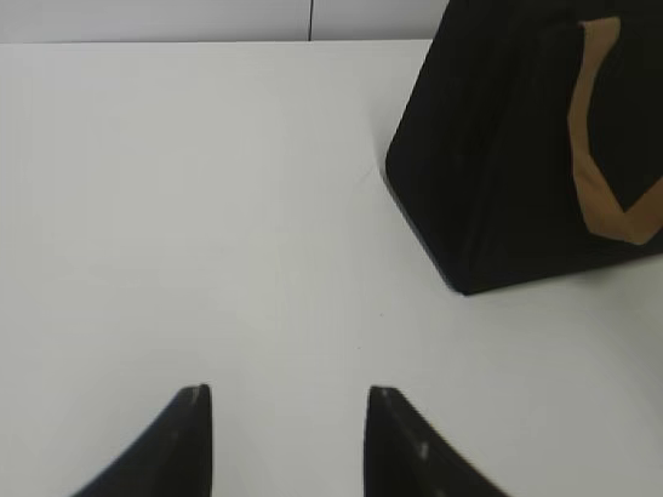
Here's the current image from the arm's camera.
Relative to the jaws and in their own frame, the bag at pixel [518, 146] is 5.8 in right, 0.6 in up and 11.0 in forward.
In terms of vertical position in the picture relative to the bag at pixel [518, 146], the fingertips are further down.
